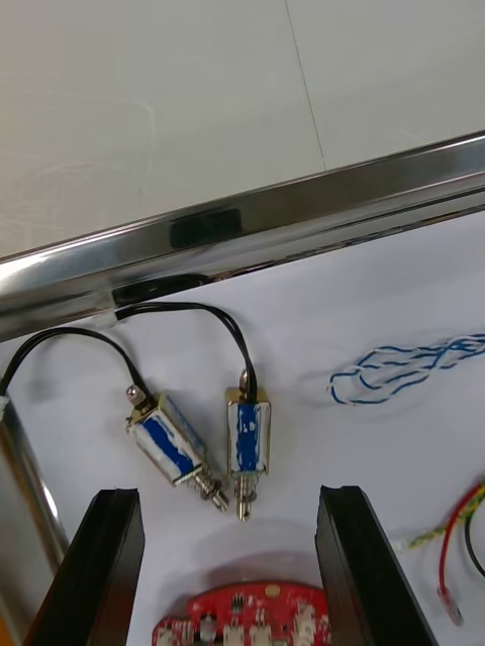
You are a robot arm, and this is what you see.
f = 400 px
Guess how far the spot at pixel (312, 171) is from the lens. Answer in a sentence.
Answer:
Looking through the camera, the spot at pixel (312, 171) is about 5.7 in away.
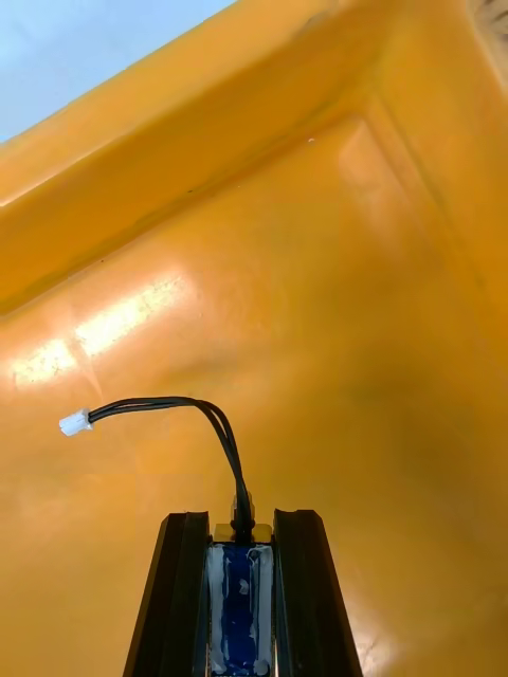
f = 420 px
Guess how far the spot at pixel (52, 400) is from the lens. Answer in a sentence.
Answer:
Looking through the camera, the spot at pixel (52, 400) is about 6.9 in away.
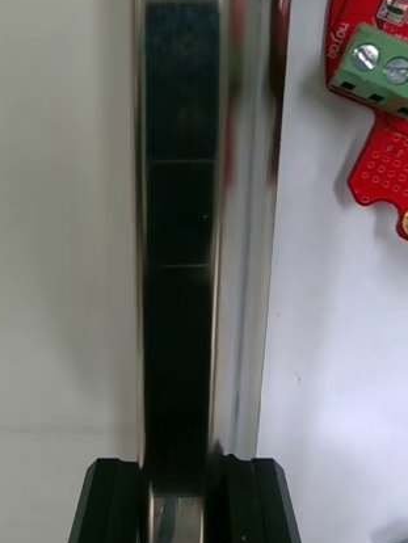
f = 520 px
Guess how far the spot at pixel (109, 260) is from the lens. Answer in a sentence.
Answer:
Looking through the camera, the spot at pixel (109, 260) is about 4.1 in away.
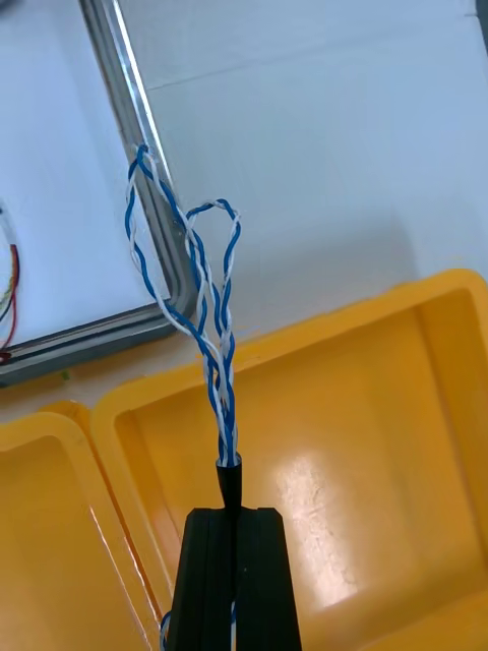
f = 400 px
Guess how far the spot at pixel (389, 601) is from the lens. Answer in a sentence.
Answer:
Looking through the camera, the spot at pixel (389, 601) is about 14.8 in away.
